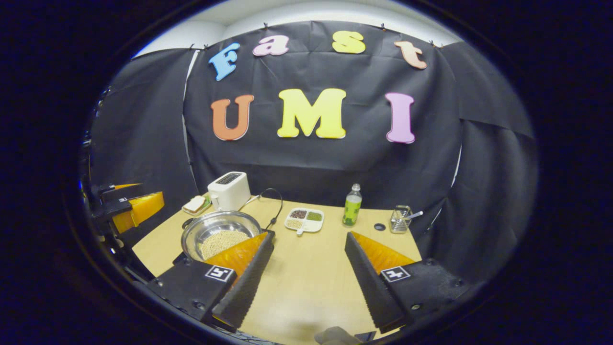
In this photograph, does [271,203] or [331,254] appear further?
[271,203]

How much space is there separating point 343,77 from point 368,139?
1.322 ft

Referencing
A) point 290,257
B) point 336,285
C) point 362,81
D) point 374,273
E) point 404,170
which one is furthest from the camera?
point 404,170

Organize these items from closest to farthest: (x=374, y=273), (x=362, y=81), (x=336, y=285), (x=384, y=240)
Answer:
(x=374, y=273) < (x=336, y=285) < (x=384, y=240) < (x=362, y=81)

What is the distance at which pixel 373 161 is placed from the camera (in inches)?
29.64

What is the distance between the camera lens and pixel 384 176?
0.765 meters

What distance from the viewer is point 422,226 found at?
805mm

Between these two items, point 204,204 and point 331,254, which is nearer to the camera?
point 331,254

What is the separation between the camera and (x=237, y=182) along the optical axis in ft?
2.262

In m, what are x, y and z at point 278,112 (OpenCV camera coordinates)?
(-0.154, -0.385, 0.747)

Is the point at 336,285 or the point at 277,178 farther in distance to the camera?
the point at 277,178

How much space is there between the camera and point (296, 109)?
0.741 meters

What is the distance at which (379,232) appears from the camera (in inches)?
22.15

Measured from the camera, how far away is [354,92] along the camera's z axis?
2.162ft

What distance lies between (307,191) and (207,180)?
29.44 inches

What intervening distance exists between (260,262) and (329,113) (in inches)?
30.59

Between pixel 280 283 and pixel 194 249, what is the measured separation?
0.272 metres

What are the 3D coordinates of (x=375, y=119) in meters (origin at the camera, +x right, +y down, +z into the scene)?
(0.344, -0.328, 0.679)

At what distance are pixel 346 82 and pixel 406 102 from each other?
339 mm

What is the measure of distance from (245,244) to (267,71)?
0.952 metres

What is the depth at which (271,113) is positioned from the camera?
0.753 meters

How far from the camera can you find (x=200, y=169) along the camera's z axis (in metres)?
0.942

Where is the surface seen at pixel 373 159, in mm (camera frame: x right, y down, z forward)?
(344, -97, 750)
